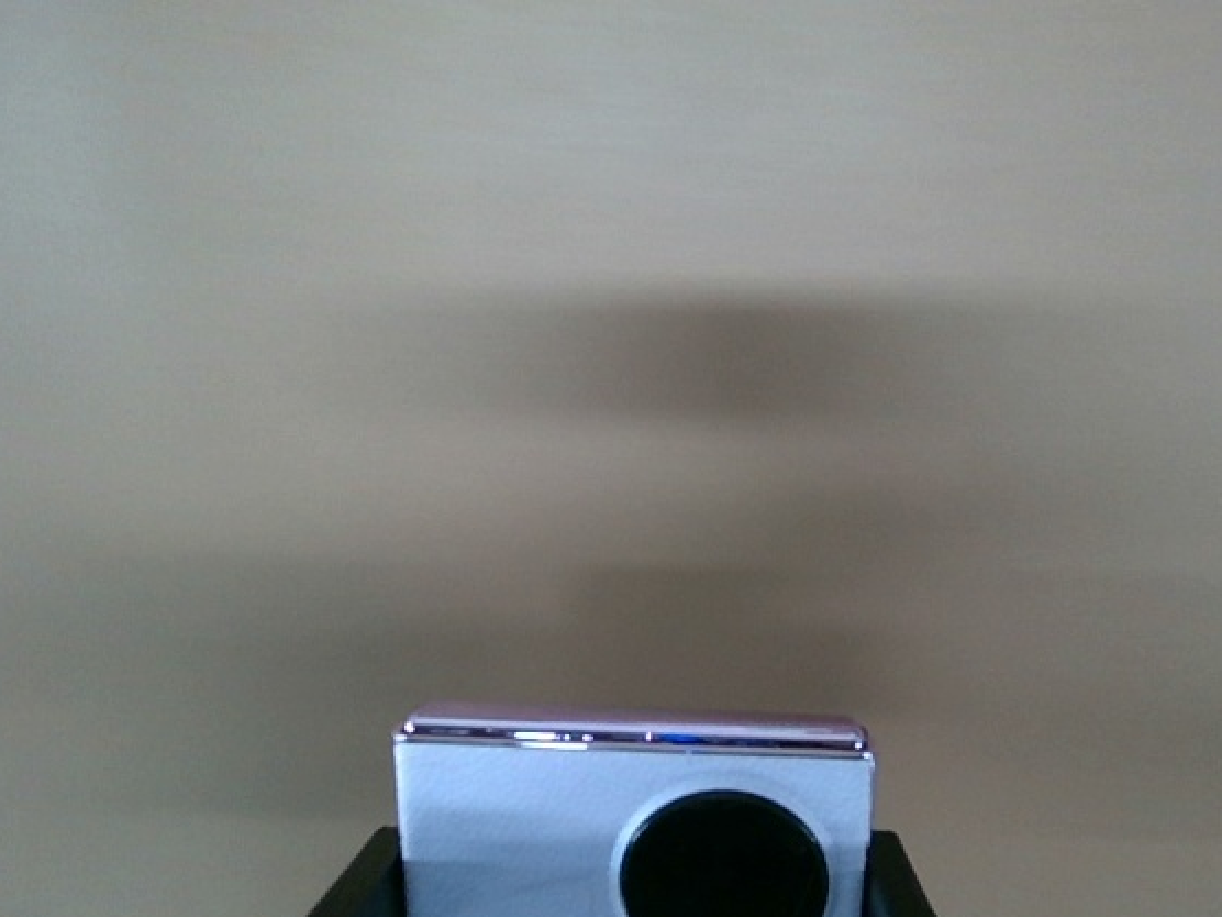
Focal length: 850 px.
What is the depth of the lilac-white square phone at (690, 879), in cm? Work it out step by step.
Actual size ~ 7.4 cm
Edge pixels: (407, 879), (862, 879)
Size in the image = 862 - 407 = 455 px
Distance from the camera = focal length * actual size / size in the image = 850 * 7.4 / 455 = 13.8 cm
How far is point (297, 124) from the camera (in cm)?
20.5
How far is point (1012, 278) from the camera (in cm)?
21.3
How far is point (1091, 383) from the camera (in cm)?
22.1
